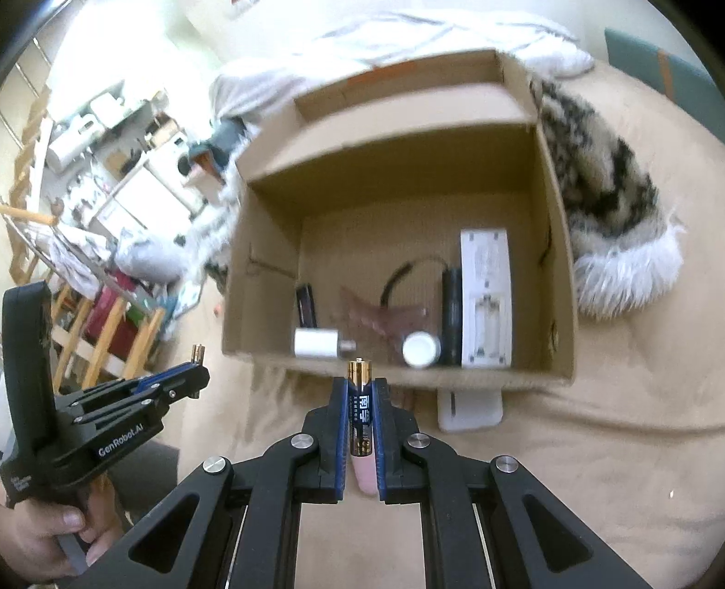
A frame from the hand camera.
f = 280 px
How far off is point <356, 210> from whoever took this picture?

12.8 in

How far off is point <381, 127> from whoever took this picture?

8.6 in

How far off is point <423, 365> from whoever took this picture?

8.5 in

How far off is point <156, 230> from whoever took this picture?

82.7 in

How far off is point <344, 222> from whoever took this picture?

13.0 in

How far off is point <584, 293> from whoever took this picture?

7.5 in

